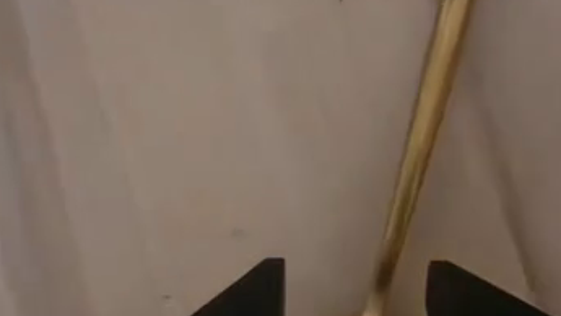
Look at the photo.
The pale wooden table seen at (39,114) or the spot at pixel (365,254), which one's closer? The spot at pixel (365,254).
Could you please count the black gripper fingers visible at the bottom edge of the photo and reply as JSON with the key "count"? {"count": 2}
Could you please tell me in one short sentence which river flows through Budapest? The Danube flows through Budapest.
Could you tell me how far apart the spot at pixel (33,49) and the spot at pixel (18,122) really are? Around 2.2 centimetres.
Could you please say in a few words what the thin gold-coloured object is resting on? On a pale, streaky surface
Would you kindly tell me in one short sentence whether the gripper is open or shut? The gripper is open.
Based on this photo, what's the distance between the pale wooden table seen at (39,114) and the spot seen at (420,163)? Around 11.0 centimetres.
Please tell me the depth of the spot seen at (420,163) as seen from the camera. Around 12.8 centimetres.
